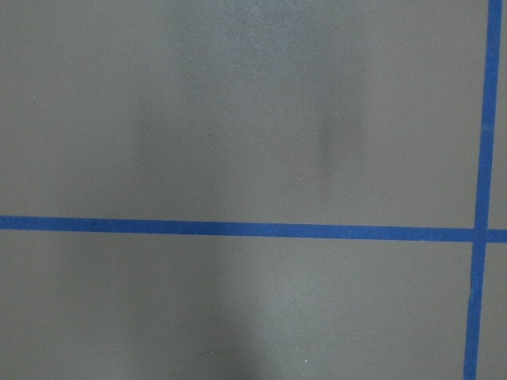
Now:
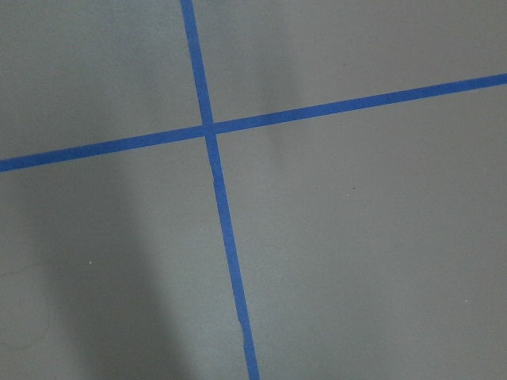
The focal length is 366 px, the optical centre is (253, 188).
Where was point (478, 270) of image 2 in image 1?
out of view
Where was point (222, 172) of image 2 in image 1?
[482, 287]
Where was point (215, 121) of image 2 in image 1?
[489, 227]
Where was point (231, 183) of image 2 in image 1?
[489, 303]
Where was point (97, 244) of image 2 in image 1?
[319, 340]
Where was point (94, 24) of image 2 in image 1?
[381, 90]
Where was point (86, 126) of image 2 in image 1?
[343, 203]
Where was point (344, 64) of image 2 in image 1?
out of view
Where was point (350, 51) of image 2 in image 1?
out of view
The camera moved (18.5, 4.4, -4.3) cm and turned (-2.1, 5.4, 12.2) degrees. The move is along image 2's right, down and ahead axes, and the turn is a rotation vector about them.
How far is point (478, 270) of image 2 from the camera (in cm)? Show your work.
In image 1: out of view, so can't triangulate
Depth ≈ 37.3 cm
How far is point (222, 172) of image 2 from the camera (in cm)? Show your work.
In image 1: (482, 287)
Lens distortion: small
Without the rotation = (482, 287) rotated by (2.1, -5.4, -12.2) degrees = (449, 224)
Parallax in x = 449 - 222 = 227 px
Pixels from centre = 449 - 253 = 196 px
Depth = (focal length * move right - pixels from centre * move ahead) / parallax = (366 * 18.5 - 196 * (-4.3)) / 227 = (6771 - (-842.8)) / 227 = 7613.8 / 227 = 33.5 cm
